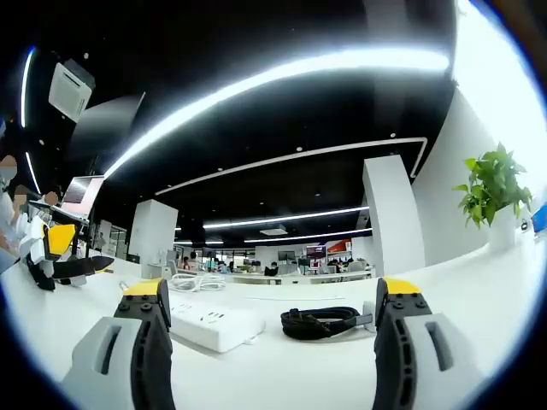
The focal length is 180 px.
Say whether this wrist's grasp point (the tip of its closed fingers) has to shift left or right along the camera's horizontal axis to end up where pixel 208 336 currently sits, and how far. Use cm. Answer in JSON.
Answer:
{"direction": "left", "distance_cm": 6.6}

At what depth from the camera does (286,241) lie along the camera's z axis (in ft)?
16.755

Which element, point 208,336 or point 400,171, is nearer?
point 208,336

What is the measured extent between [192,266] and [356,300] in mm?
4284

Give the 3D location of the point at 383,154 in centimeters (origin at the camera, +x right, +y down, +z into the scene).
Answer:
(188.5, -84.8, 258.3)

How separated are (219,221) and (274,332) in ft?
16.919

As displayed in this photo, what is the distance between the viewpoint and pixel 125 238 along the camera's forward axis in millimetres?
4153

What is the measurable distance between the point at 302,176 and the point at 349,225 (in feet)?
8.168

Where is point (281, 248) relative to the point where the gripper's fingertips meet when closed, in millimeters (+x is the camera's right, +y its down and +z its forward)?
(236, 1219, 4930)

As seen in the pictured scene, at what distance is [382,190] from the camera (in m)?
2.493

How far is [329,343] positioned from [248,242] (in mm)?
5279

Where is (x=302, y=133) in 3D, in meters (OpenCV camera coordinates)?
(0.413, -0.967, 2.332)

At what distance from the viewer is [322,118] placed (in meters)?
2.058

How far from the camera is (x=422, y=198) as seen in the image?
2326 mm

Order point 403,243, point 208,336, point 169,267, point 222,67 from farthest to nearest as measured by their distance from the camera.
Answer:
point 169,267, point 403,243, point 222,67, point 208,336

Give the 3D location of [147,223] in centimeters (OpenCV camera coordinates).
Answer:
(-319.6, 50.1, 377.0)

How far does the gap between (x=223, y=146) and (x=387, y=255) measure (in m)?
2.943

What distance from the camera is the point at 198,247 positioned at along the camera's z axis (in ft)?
16.530

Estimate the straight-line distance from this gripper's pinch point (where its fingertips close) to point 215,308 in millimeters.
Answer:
101

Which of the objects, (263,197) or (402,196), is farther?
(263,197)

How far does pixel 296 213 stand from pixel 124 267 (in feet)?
12.946

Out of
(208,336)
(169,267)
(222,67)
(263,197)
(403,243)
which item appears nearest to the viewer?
(208,336)

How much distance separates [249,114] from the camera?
2.063 metres

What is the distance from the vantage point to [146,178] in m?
3.260

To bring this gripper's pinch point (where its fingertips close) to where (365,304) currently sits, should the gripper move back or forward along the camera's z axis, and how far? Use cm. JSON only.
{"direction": "forward", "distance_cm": 2.8}

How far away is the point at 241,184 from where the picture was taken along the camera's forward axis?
366.5 cm
